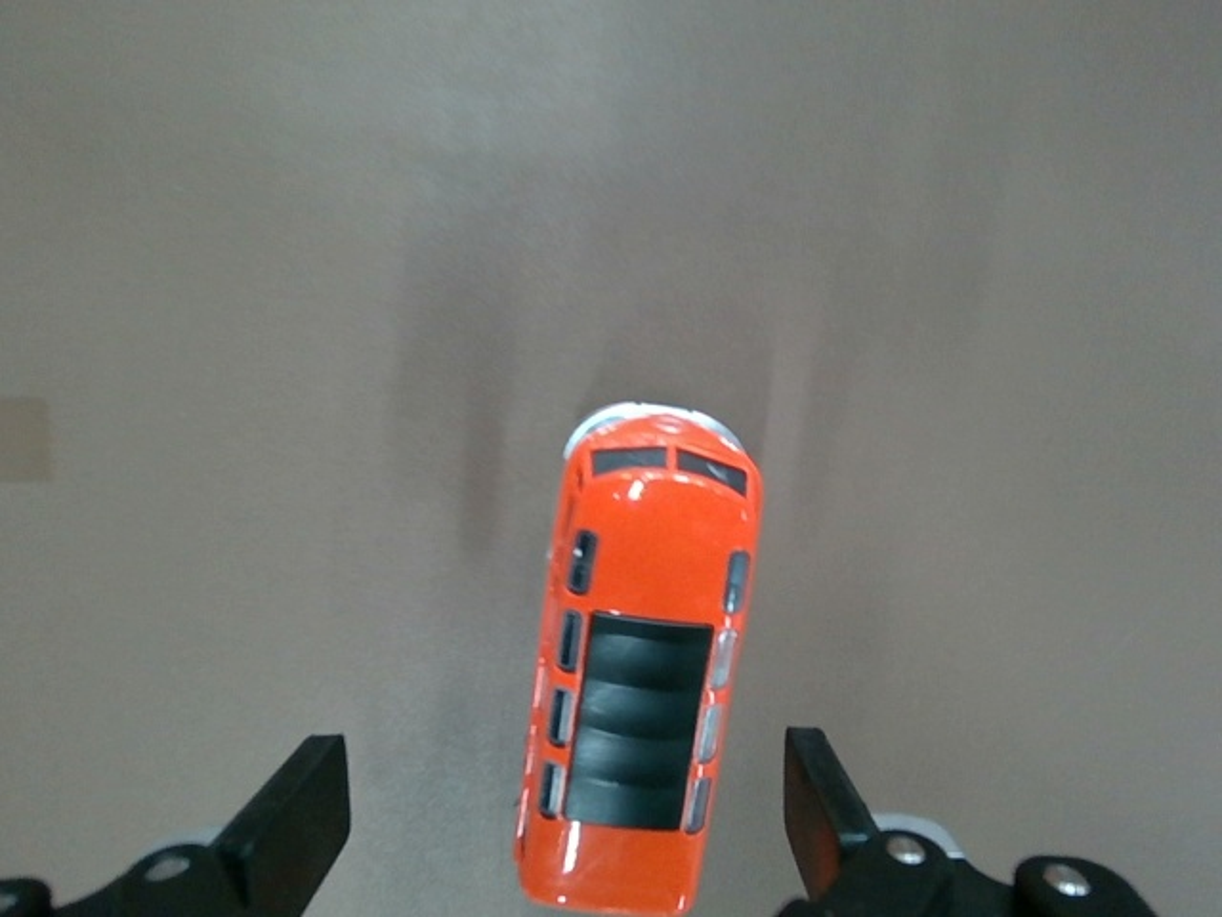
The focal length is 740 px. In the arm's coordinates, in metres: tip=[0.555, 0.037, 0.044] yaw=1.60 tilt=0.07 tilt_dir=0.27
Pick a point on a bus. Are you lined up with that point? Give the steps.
Bus: pixel (646, 669)
Spot straight below the gripper: (570, 746)
Offset right in the image ≈ 0.017 m
Offset up in the image ≈ 0.023 m
Image right, in the arm's axes = (cos(yaw), sin(yaw)) = (cos(1.60), sin(1.60)) = (-0.029, 1.000)
Image up, in the arm's axes = (-sin(yaw), cos(yaw)) = (-1.000, -0.029)
Move = offset right × image right + offset up × image up = 0.017 × (-0.029, 1.000) + 0.023 × (-1.000, -0.029) = (-0.023, 0.016) m
Target = tip + move = (0.555, 0.037) + (-0.023, 0.016) = (0.532, 0.053) m
Length of the move = √((-0.023)² + 0.016²) = 0.028 m
Lined up (within 0.02 m)? 0.028 ≥ 0.02, so no
